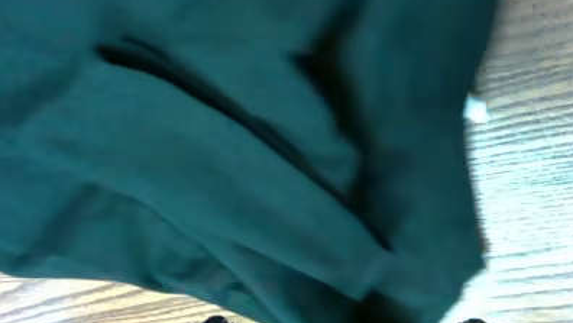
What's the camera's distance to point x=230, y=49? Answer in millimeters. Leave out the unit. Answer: 211
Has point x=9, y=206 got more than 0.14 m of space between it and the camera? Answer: Yes
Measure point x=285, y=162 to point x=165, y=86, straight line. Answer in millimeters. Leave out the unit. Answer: 68
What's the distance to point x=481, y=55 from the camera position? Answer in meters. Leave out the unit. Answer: 0.183
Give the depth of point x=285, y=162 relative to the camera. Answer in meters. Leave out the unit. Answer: 0.222
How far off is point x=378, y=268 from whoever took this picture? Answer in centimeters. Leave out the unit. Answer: 22.9
